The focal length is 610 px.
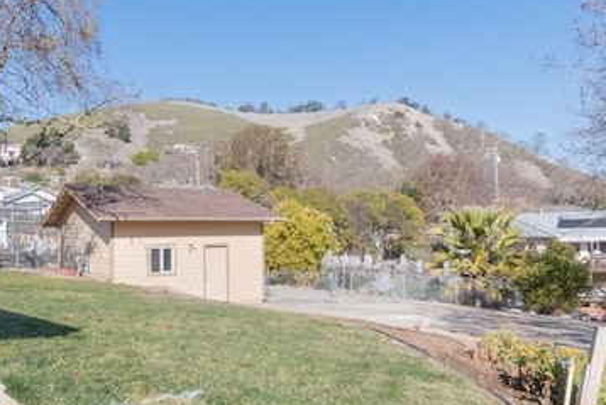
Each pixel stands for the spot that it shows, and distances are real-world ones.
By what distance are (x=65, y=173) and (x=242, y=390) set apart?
5314 cm

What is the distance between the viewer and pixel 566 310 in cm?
1946

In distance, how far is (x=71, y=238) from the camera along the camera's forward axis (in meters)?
20.5

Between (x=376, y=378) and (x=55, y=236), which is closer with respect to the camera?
(x=376, y=378)

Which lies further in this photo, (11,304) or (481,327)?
(481,327)

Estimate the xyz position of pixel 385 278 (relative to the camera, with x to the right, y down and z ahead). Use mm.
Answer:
(2875, 2718, 21949)

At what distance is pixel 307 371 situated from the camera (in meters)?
6.05

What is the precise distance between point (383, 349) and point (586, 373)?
2928mm

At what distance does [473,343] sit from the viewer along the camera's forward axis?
9.60 metres

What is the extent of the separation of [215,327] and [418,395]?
11.6 ft

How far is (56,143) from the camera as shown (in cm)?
1870

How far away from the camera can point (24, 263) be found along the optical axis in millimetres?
22650

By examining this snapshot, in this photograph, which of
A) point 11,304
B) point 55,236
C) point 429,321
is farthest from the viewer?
point 55,236

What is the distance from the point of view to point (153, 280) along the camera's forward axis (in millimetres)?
18963

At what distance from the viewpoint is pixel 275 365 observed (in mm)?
6222

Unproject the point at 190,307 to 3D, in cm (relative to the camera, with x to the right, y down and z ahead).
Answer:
(-204, 190, 1087)

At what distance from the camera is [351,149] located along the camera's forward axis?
69.0 m

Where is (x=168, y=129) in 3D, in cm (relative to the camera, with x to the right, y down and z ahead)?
(-1753, -942, 7834)

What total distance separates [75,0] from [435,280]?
14.4m

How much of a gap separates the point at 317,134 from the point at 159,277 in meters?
58.6

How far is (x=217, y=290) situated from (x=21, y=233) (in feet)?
37.2

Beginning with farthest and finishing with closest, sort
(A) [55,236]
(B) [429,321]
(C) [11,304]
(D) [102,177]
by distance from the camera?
(D) [102,177], (A) [55,236], (B) [429,321], (C) [11,304]

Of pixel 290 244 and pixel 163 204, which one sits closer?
pixel 163 204
